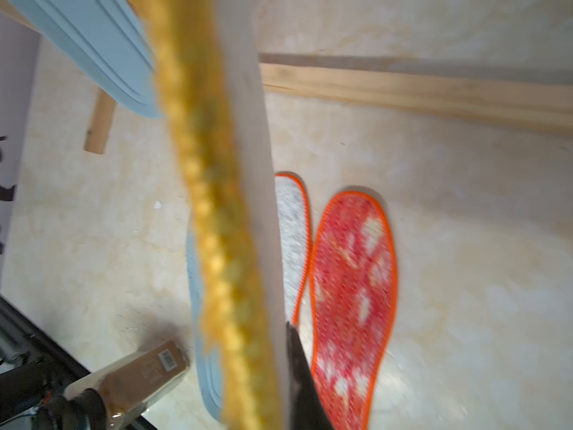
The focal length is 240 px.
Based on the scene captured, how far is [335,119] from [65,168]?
0.485 m

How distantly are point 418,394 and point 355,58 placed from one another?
28.2 cm

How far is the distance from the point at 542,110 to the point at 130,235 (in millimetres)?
444

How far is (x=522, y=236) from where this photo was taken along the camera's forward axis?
0.600 ft

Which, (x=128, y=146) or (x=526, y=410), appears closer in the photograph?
(x=526, y=410)

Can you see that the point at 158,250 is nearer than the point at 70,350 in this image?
Yes

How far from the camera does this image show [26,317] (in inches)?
17.61

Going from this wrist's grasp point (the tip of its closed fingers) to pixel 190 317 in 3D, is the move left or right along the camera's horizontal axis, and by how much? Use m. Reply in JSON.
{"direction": "left", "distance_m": 0.116}

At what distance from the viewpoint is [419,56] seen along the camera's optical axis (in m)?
0.212

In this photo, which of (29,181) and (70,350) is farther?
(29,181)

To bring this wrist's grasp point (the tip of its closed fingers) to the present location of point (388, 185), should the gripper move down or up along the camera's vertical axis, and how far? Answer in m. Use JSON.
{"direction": "up", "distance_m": 0.072}

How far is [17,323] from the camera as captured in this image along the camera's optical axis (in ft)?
1.490

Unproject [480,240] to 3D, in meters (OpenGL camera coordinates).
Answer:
(0.148, -0.018, -0.192)

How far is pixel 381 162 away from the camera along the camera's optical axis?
221 millimetres

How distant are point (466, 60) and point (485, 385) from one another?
0.235 meters

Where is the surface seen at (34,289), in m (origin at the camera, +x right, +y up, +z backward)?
(-0.480, -0.133, -0.441)

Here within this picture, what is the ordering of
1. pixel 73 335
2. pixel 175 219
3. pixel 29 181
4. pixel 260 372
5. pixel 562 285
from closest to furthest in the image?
pixel 260 372 < pixel 562 285 < pixel 175 219 < pixel 73 335 < pixel 29 181

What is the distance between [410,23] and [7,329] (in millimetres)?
805

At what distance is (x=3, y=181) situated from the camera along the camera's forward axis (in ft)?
1.707

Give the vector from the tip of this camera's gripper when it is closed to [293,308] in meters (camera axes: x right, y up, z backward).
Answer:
(0.010, -0.039, -0.146)

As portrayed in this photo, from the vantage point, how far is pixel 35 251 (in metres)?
0.446

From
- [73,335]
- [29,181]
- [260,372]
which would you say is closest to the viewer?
[260,372]

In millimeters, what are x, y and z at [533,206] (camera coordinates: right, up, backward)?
(178, 6, -181)

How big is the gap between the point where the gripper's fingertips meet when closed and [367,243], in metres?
0.144

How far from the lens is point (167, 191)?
0.319 meters

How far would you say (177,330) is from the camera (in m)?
0.303

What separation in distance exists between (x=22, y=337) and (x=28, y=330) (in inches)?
0.56
